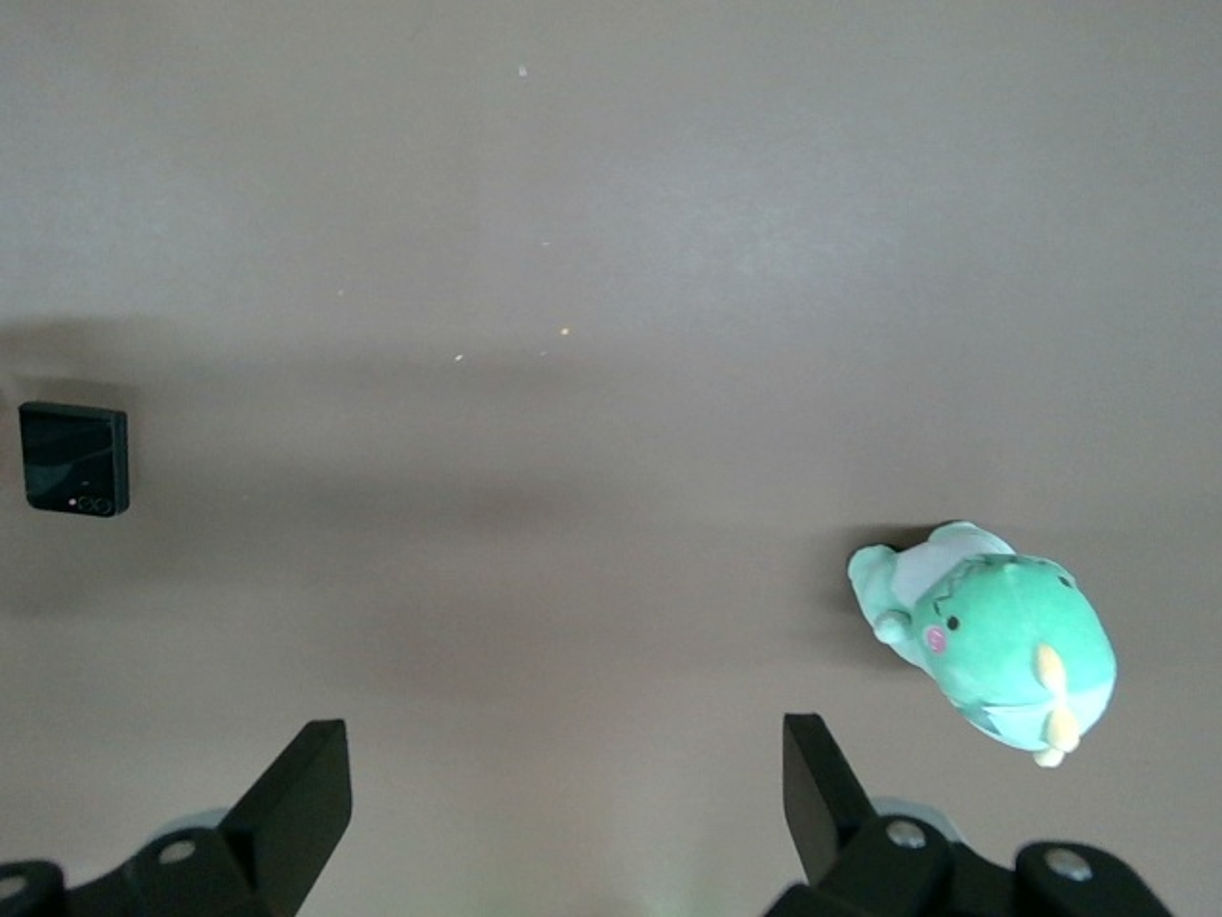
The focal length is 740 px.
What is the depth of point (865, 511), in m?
0.564
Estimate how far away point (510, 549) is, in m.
0.581
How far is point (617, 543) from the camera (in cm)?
57.7
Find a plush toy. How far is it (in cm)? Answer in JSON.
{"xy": [1003, 629], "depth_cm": 40.7}
